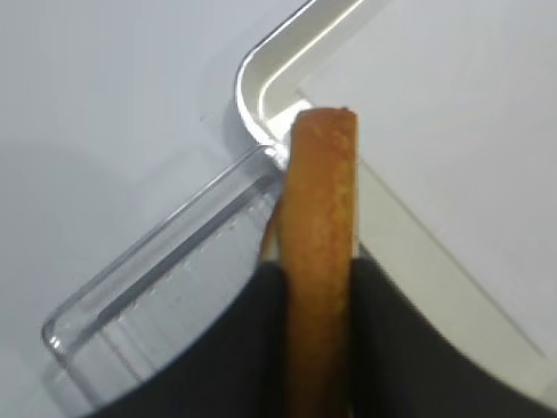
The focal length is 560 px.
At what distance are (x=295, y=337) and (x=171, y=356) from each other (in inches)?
8.36

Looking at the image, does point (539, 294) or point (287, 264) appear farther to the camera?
point (539, 294)

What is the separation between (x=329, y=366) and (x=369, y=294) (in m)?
0.017

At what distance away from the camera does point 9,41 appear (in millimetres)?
320

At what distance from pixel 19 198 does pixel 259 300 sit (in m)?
0.255

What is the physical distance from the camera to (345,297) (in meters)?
0.109

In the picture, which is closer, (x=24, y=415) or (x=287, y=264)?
(x=287, y=264)

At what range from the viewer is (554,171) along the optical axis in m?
0.311

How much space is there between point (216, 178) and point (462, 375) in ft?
0.821

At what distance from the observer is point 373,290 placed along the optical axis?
0.101m

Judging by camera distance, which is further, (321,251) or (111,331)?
(111,331)

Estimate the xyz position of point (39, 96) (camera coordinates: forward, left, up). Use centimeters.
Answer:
(31.8, 13.2, 6.2)

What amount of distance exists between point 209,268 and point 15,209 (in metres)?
0.109

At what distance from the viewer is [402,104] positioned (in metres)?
0.315

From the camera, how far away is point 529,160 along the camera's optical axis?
12.29 inches

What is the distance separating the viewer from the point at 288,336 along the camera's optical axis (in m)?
0.108

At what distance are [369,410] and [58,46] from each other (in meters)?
0.295

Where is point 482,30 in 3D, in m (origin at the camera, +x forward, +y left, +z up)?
(0.319, -0.119, 0.104)

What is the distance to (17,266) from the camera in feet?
1.016

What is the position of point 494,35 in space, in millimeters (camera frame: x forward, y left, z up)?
(319, -126, 101)

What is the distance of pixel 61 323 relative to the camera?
0.307 metres
